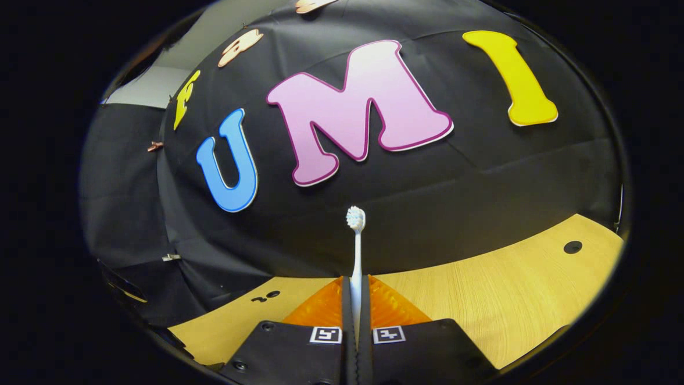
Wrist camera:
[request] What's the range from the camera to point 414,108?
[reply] approx. 29.5 centimetres
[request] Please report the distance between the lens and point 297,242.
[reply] approx. 50.5 centimetres
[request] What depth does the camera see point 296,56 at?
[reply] approx. 35.3 centimetres
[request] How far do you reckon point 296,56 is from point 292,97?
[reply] approx. 15.4 centimetres
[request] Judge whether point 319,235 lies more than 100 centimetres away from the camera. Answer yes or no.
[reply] no
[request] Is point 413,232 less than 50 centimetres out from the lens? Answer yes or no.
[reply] yes
